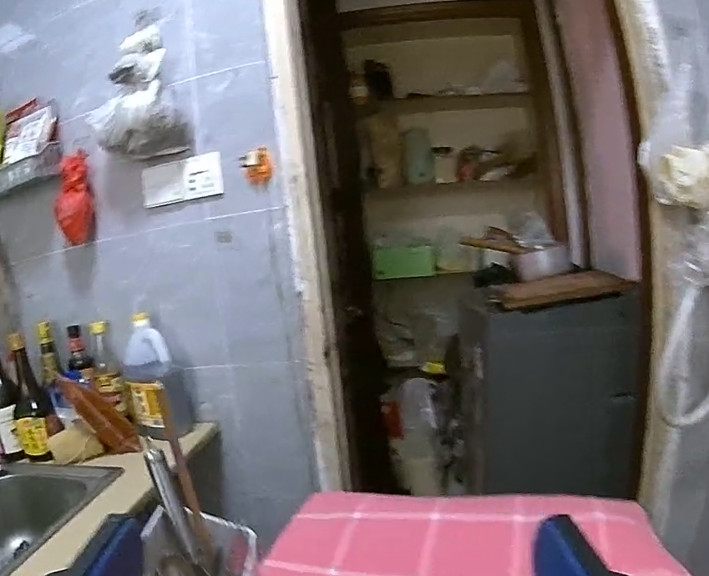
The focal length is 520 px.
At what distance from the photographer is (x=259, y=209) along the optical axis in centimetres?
95.6

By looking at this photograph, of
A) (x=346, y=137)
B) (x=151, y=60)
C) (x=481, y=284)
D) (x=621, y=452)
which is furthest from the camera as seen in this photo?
(x=481, y=284)

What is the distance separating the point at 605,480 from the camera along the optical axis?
127.8 cm

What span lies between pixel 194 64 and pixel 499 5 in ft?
5.24

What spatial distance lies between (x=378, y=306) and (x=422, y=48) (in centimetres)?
120.4

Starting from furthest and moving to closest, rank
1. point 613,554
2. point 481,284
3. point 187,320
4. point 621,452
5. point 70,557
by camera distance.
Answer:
point 481,284 → point 621,452 → point 187,320 → point 70,557 → point 613,554

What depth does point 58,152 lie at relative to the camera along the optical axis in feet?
3.21

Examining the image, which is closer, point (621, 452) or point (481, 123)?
point (621, 452)

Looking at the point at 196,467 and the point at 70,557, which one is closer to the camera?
the point at 70,557

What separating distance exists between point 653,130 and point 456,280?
140.3 cm

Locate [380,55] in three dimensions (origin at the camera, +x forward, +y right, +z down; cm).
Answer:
(216.4, 12.3, -106.5)

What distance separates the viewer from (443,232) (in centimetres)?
222.9

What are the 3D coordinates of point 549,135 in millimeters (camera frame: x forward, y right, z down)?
(1970, 805, -658)

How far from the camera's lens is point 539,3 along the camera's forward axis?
1896mm

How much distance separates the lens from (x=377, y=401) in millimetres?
1857

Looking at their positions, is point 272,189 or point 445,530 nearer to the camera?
point 445,530

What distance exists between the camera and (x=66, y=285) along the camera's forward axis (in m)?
1.03

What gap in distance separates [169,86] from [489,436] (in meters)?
1.15

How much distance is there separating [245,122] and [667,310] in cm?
88.7

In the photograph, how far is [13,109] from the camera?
0.98 metres

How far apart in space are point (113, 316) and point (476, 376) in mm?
982

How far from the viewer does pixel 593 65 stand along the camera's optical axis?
59.86 inches

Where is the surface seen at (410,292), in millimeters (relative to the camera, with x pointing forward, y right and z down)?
(2236, 243, 18)
